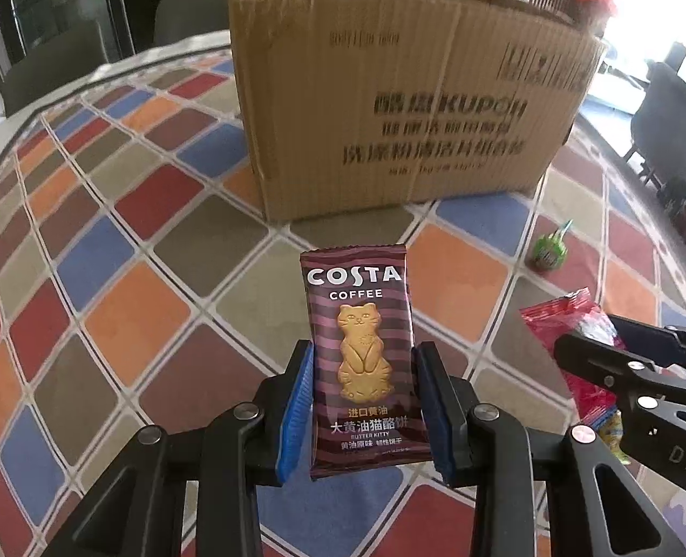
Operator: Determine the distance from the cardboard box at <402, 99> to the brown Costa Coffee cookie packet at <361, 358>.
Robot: About 5 in
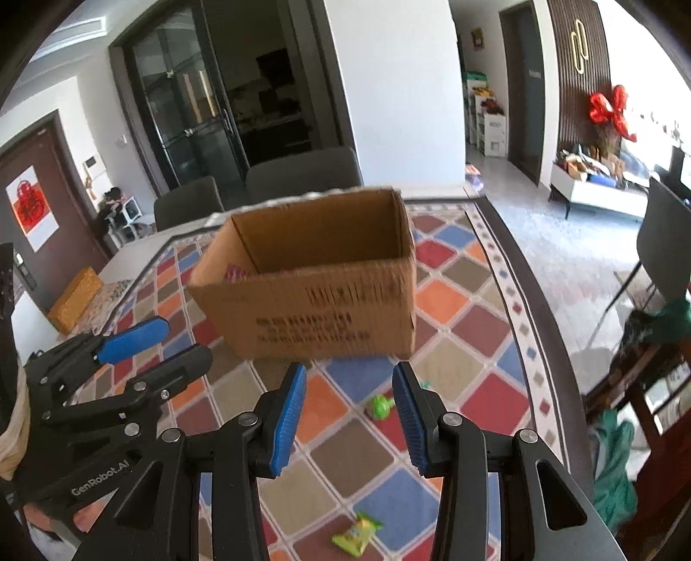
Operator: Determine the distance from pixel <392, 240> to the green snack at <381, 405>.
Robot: About 8 in
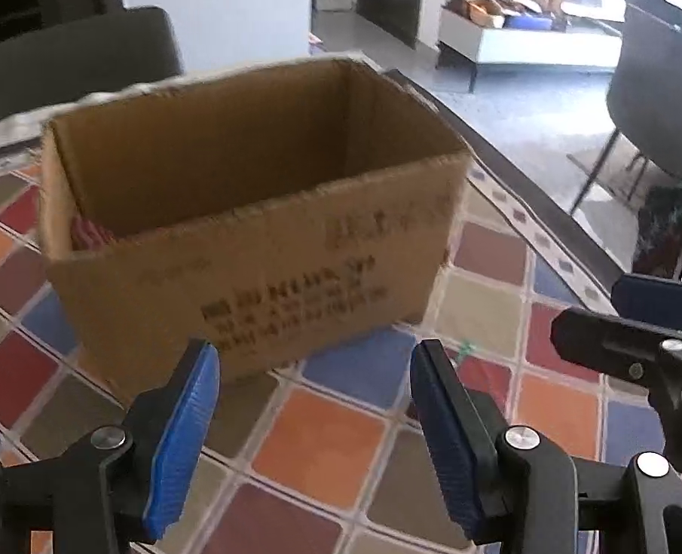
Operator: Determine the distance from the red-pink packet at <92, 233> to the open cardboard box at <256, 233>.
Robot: About 4 in
